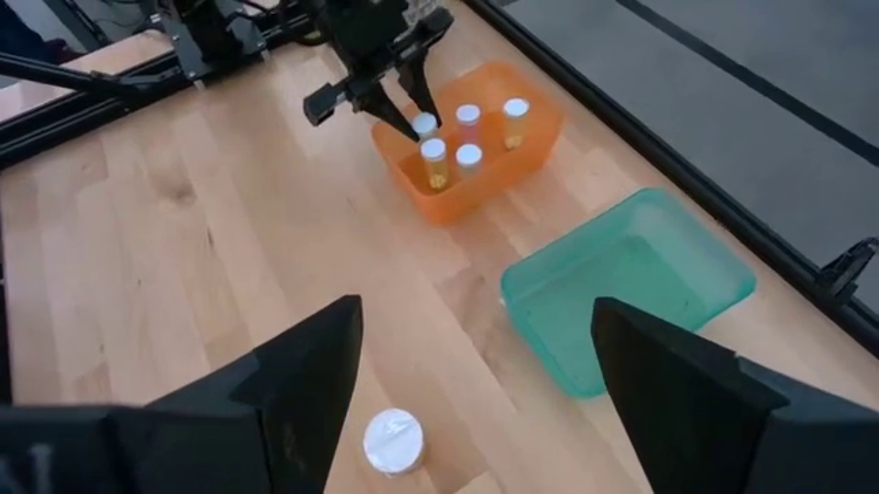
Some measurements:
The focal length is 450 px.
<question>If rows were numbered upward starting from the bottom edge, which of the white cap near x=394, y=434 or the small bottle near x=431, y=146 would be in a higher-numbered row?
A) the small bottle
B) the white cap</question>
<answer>A)</answer>
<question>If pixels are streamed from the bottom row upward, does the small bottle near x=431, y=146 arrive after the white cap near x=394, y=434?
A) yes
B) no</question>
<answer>A)</answer>
